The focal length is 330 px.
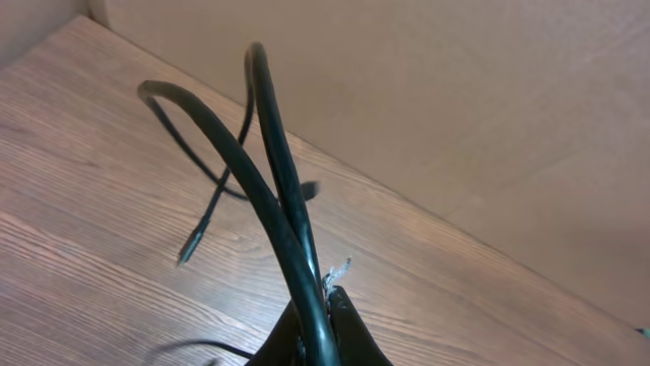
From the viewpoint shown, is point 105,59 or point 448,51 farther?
point 105,59

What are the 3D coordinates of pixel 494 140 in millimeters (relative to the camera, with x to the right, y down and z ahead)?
(287, -74, 561)

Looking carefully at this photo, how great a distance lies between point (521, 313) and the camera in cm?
76.6

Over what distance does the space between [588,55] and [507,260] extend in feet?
1.818

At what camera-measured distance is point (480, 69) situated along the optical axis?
0.470 m

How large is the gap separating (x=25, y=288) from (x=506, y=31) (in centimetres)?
71.7

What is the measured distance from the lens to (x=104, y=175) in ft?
1.747

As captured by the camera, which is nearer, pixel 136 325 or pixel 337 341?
pixel 337 341

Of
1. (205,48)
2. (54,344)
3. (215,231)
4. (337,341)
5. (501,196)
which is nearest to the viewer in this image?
(337,341)

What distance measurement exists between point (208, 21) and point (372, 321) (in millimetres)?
605

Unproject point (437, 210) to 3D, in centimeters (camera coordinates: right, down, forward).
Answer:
(25.8, 6.3, 76.8)

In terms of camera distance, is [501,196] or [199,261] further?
[501,196]

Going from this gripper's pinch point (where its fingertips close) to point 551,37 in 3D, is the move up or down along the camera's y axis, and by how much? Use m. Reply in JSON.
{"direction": "up", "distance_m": 0.217}

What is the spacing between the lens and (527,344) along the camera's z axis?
0.736 meters

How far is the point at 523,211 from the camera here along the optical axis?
0.678 meters

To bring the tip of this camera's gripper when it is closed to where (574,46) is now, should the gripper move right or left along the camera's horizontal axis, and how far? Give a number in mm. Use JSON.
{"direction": "right", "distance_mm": 310}

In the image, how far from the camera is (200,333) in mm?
495

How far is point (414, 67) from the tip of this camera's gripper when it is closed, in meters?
0.478

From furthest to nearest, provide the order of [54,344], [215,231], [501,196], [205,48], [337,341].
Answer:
[501,196] → [205,48] → [215,231] → [54,344] → [337,341]

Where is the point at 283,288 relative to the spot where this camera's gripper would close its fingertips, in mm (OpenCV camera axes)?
(-73, 147, 478)

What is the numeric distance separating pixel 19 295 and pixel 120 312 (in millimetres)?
122

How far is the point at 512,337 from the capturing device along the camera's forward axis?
0.727 m

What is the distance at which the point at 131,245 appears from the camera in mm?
507

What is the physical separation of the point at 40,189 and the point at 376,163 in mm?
580

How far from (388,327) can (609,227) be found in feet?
1.552

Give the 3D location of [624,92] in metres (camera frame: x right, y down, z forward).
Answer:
(0.392, -0.121, 0.431)

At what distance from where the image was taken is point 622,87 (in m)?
0.427
